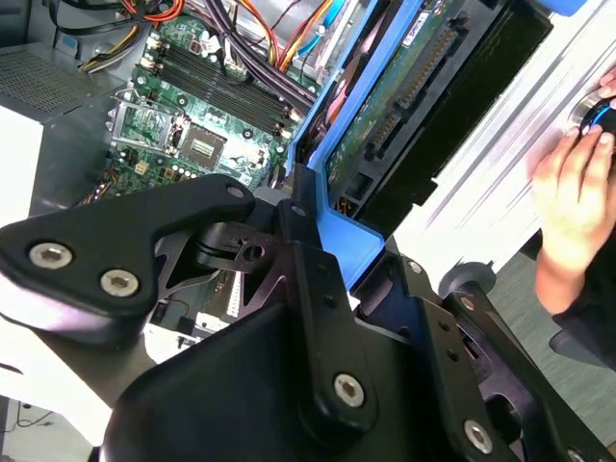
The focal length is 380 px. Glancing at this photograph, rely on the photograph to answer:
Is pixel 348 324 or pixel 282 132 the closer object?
pixel 348 324

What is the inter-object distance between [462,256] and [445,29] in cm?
46.1

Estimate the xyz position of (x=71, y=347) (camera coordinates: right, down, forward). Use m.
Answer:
(-0.040, 0.020, 0.064)

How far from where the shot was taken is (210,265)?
103mm

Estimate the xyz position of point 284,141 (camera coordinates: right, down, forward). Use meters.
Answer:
(-0.025, -0.097, 0.420)

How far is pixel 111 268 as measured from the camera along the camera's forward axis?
68mm

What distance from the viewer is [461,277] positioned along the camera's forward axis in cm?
53.4

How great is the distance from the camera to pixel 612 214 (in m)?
0.421

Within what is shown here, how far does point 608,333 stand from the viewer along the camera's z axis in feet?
1.714

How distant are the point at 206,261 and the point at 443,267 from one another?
0.486m

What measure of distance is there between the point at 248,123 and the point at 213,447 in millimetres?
382

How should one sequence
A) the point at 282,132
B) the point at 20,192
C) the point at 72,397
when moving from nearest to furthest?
1. the point at 72,397
2. the point at 20,192
3. the point at 282,132

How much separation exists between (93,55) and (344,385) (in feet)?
1.413

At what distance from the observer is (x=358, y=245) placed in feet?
0.418

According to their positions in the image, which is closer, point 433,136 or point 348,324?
point 348,324

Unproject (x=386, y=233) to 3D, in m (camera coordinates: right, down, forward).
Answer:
(0.028, 0.002, 0.136)

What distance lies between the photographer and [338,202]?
13.1cm

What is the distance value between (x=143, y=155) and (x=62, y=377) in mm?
403

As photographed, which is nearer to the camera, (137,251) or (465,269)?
(137,251)

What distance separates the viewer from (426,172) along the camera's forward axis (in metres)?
0.124

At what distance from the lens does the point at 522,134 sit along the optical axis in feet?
1.432

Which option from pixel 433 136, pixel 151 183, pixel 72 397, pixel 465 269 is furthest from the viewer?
pixel 465 269

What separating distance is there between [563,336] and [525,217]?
384 mm
